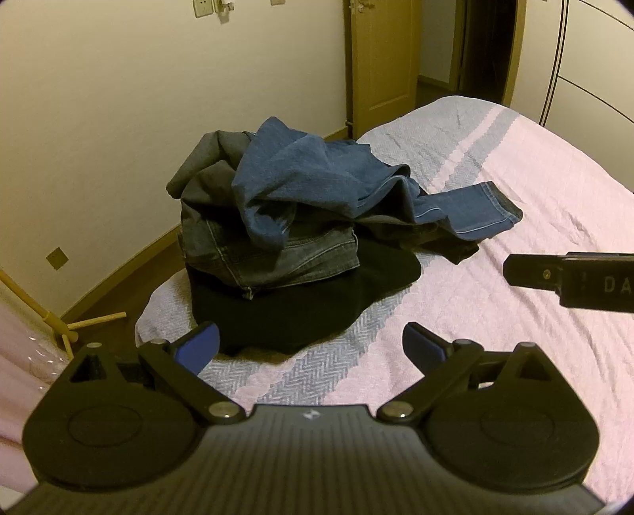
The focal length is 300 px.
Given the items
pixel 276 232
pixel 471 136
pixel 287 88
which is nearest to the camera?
pixel 276 232

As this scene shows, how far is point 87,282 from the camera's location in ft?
3.561

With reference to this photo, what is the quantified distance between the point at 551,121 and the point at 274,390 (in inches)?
89.60

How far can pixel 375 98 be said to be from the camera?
5.969 ft

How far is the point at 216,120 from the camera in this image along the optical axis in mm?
1185

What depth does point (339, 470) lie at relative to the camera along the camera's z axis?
0.147 ft

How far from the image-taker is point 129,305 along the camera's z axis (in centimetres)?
122.5

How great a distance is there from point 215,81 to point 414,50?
1673 mm

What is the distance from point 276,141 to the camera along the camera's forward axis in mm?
383

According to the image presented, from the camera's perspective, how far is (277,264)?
40.0 cm

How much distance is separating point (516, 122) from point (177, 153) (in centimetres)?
142.4

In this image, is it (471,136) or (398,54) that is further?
(398,54)

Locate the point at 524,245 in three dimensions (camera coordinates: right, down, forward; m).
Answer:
(0.473, -0.036, 0.550)

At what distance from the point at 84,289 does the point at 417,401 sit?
151.8 centimetres

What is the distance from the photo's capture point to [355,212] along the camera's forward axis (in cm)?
42.1

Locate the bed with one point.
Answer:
[535, 190]

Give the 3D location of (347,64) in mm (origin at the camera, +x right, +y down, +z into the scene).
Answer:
(202, -1228, 1547)

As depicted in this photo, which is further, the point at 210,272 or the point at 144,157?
the point at 144,157

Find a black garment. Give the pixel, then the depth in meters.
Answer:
(309, 305), 0.417 meters

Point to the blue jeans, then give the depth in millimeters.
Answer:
(317, 178), 367 millimeters
